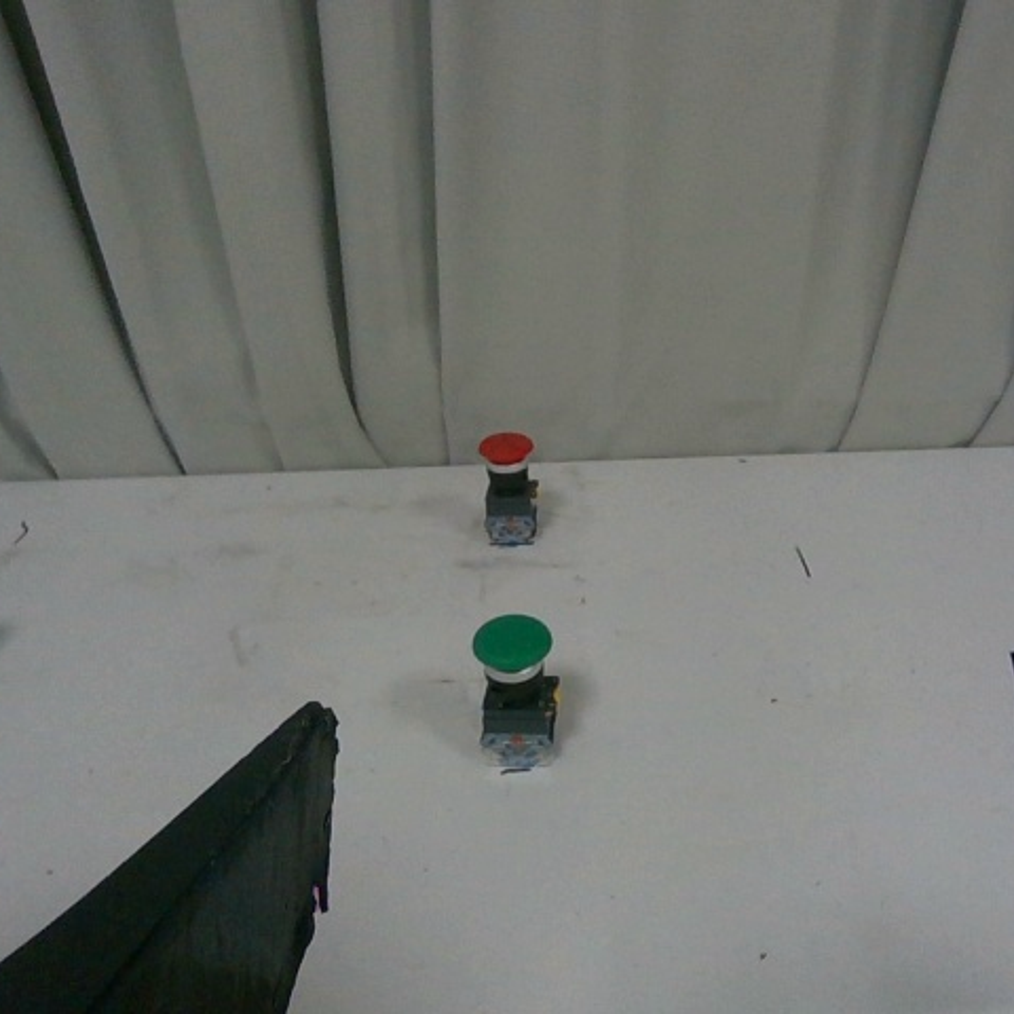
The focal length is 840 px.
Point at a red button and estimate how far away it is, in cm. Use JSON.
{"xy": [503, 448], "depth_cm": 58.6}
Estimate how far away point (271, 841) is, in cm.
8.1
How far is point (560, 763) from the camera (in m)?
0.44
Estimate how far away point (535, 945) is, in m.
0.35
